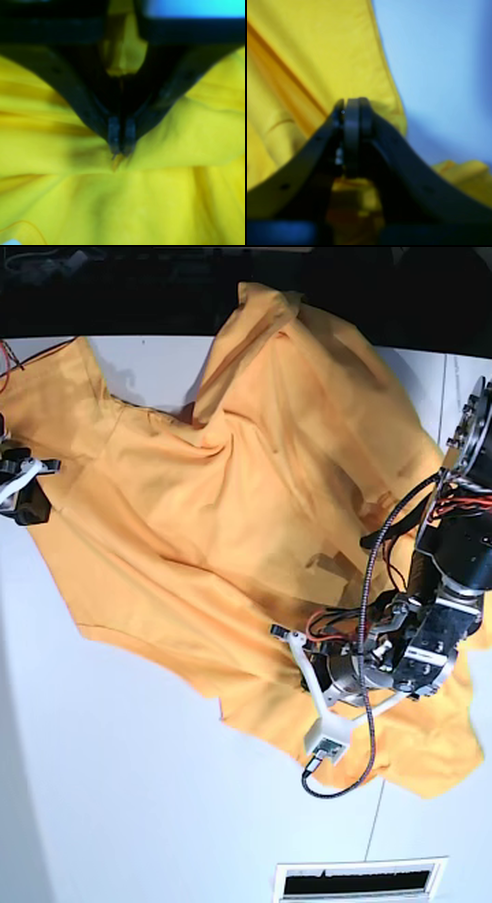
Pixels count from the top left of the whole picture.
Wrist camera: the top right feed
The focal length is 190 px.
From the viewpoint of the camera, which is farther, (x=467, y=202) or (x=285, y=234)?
(x=467, y=202)

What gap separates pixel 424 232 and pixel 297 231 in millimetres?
26

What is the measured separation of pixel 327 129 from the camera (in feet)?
0.288

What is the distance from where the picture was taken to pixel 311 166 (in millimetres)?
67

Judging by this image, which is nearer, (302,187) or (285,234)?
(285,234)

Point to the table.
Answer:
[461, 68]

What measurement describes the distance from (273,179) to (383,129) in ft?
0.170

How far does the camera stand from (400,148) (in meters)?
0.079

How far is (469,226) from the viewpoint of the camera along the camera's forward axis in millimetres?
42

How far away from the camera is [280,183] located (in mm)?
58

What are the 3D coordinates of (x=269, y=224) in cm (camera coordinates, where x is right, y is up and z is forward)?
(-2.1, -2.1, 3.7)

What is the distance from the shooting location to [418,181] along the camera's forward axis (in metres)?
0.062

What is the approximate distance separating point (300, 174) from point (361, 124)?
0.037m

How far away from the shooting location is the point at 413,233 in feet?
0.129

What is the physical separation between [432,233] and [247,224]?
0.038 m

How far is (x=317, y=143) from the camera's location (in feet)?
0.259

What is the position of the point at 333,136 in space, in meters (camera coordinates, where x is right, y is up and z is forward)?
(-0.017, -0.006, 0.086)
